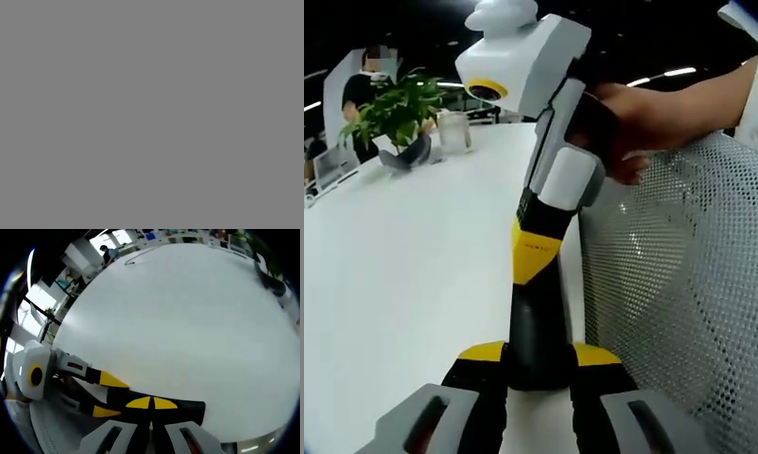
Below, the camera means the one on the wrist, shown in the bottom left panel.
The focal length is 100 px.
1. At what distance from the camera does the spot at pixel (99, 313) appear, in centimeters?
Approximately 27.6 cm.
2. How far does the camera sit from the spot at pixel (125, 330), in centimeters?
The camera is 20.3 cm from the spot at pixel (125, 330).
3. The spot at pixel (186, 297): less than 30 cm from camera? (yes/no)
yes
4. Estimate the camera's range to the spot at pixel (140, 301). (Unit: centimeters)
I'd say 22.4 cm.
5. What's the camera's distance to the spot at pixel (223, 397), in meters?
I'd say 0.101 m.
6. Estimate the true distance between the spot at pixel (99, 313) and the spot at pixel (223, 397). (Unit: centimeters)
Around 37.1 cm.
